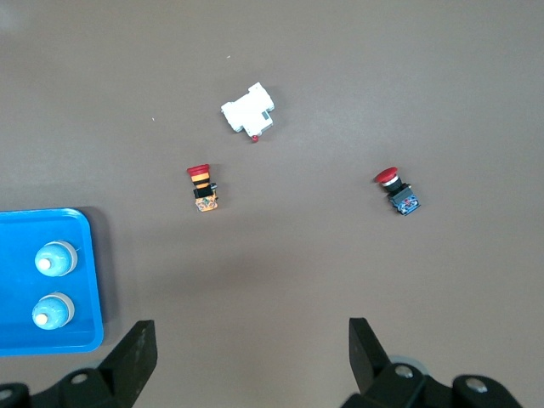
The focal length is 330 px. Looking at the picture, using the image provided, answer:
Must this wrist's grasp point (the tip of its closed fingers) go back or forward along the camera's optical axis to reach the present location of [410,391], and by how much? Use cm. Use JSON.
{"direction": "back", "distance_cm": 6.9}

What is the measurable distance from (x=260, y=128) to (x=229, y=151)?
74mm

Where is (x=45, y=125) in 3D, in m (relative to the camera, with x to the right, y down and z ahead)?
(-0.404, -0.142, 0.576)

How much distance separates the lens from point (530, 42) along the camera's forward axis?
20.88 inches

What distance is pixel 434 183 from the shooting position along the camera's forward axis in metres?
0.56

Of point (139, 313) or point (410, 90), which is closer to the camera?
point (410, 90)

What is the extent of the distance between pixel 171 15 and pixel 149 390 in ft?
2.24

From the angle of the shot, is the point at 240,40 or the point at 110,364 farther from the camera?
the point at 240,40

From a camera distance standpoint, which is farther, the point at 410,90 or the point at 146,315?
the point at 146,315

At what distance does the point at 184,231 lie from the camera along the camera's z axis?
0.59 metres

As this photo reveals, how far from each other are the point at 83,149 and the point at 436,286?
0.67 meters

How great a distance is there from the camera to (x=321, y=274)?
588mm

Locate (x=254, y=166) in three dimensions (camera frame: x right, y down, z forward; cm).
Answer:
(-3.4, -6.8, 57.1)

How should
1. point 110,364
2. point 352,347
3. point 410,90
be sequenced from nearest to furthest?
point 110,364, point 352,347, point 410,90

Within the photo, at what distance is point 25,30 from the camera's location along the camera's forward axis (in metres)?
0.56

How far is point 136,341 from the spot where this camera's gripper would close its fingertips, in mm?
56

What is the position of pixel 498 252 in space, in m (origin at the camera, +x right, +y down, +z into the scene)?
(0.393, 0.082, 0.571)

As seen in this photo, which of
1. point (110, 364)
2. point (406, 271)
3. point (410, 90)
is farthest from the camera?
point (406, 271)

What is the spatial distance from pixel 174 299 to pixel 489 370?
0.59 meters

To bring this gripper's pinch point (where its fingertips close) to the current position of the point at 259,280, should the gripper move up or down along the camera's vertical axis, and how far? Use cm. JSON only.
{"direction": "down", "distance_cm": 7.5}

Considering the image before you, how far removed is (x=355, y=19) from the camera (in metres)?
0.54

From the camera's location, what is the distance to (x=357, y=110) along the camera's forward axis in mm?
554

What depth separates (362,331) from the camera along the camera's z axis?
0.13 metres

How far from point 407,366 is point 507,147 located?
58.7 cm

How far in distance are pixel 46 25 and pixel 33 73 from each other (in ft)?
0.28

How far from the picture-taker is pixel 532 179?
1.819 feet

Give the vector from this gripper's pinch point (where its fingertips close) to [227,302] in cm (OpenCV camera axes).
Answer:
(-7.4, 11.7, 43.6)
